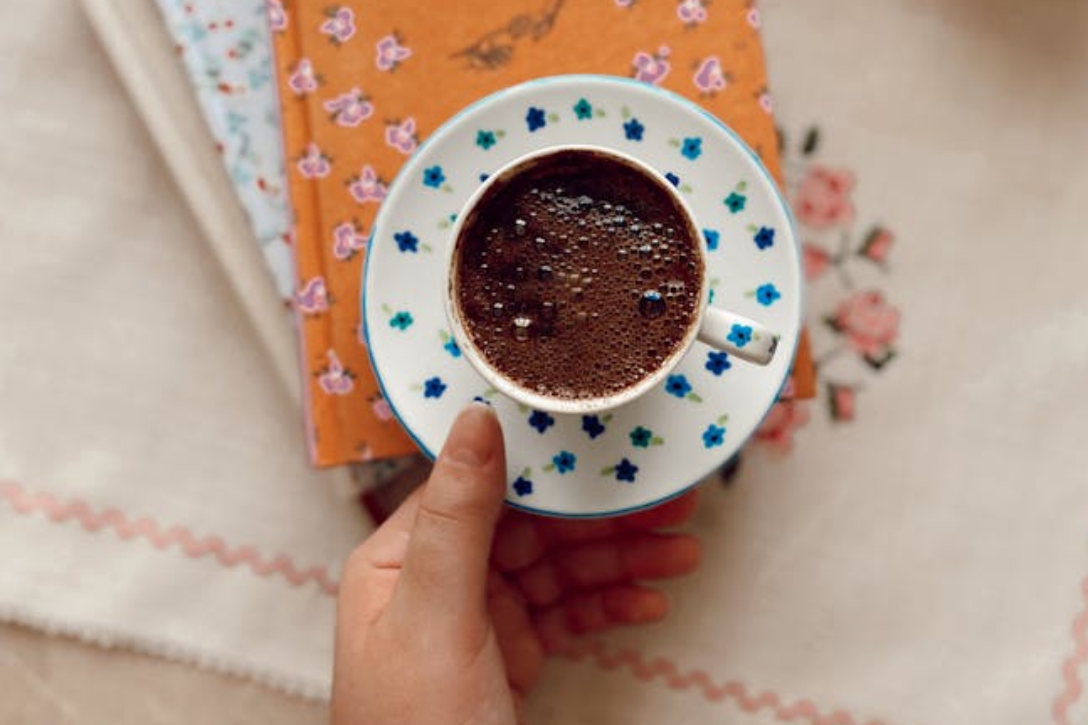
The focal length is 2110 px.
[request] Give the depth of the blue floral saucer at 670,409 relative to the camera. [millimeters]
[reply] 558 mm.
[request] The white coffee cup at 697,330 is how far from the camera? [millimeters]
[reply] 521 mm.
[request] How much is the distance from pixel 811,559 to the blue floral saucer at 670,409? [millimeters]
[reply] 96 mm.
